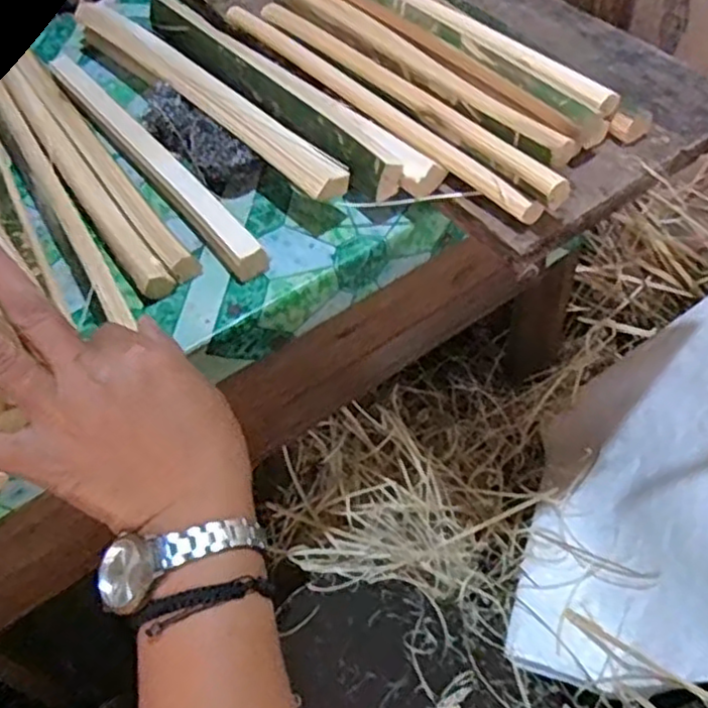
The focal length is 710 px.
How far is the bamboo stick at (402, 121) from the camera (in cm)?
46.4
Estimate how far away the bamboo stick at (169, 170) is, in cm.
47.6
